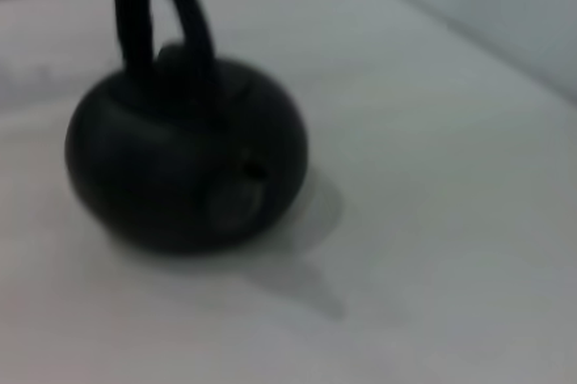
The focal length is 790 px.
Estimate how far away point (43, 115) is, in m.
0.57
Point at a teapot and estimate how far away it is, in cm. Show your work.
Pixel: (185, 164)
Edge pixels: (99, 82), (307, 146)
Apparent span = √((307 − 99)² + (146 − 82)²) = 218 px
Actual span ≈ 11.5 cm
Depth = focal length × actual span / apparent span = 790 × 11.5 / 218 = 41.7 cm
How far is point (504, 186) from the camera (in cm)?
49.6
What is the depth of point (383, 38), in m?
0.70
